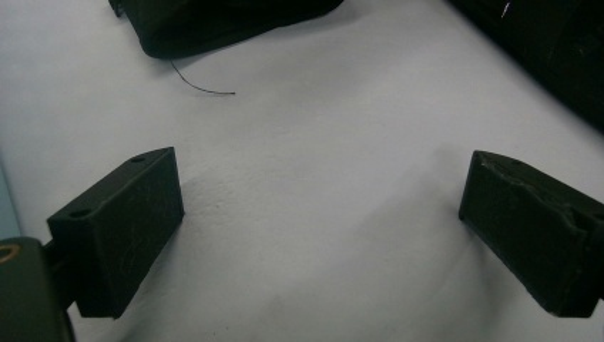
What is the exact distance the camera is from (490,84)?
123 millimetres

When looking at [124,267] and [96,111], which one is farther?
[96,111]

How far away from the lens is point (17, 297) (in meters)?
0.047

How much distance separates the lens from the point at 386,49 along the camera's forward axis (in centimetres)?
12.9

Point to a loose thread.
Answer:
[205, 90]

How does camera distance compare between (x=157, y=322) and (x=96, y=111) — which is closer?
(x=157, y=322)

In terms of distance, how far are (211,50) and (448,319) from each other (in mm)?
126

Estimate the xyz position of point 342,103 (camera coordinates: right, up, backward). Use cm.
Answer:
(1.5, 2.6, -11.7)

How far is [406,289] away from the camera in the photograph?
0.090 metres

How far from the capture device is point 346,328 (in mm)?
85

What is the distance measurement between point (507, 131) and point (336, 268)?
82mm

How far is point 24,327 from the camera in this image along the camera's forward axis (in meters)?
0.042

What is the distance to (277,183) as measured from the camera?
0.336ft

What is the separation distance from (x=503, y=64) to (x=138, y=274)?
0.494 ft

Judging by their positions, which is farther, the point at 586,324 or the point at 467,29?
the point at 467,29

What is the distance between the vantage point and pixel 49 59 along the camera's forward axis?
0.398 ft

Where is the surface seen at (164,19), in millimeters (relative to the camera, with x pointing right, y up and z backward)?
(-50, 55, -111)

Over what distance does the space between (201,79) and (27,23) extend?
8.1 cm
